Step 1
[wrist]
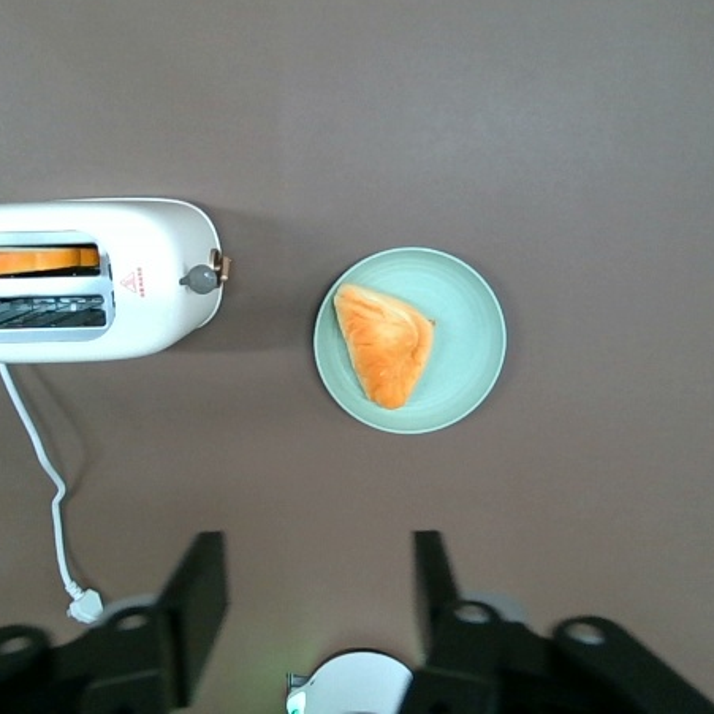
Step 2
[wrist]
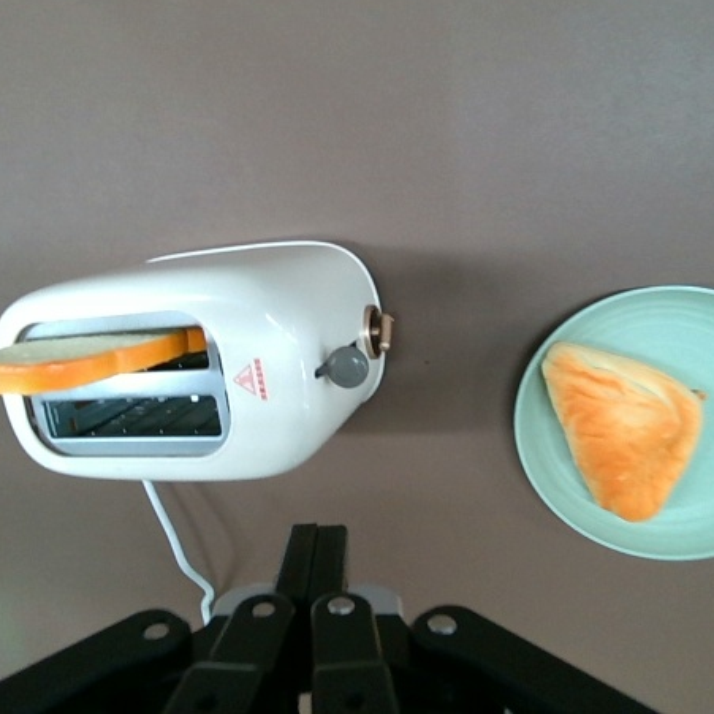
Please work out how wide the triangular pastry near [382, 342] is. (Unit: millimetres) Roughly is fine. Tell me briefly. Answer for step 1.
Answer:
Somewhere near 96 millimetres.
